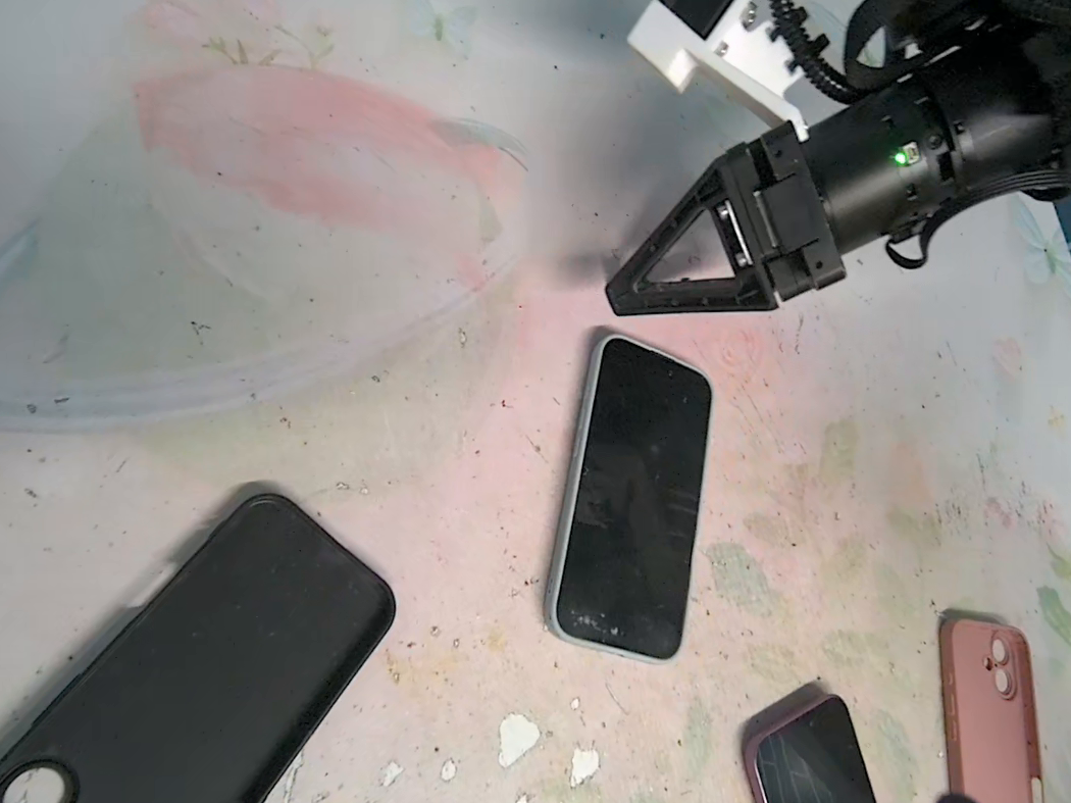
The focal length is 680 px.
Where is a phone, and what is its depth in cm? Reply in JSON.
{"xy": [621, 568], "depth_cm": 33.4}
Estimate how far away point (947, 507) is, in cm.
47.2
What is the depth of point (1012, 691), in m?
0.455
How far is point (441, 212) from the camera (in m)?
0.345
